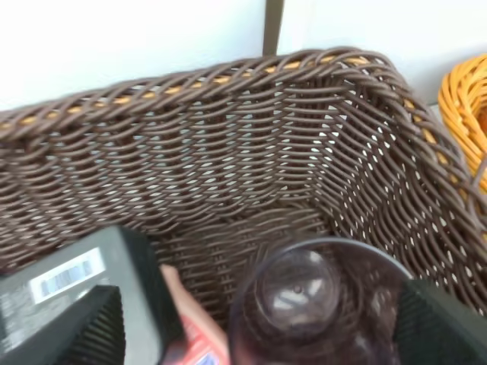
- At what distance from the camera does the dark green pump bottle near <72, 277> appear? Answer in m. A rough figure will do.
- 0.19 metres
- The small pink bottle near <192, 334> is the target. How far do I shift sideways and vertically to align? Answer in m. A rough figure will do.
- 0.03 metres left and 0.07 metres down
- If the gripper moves 0.1 metres in the direction it points, is it still short of the small pink bottle near <192, 334>, or not?
- No
